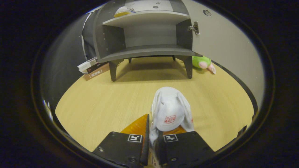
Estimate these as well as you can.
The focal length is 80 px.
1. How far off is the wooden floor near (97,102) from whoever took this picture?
0.205 m
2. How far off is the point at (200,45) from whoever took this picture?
0.158 m
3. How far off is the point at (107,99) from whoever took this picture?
0.223 m
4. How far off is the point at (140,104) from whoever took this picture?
0.206 m
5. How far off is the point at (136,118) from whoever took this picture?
0.164 m
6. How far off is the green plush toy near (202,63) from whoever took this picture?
0.297 m
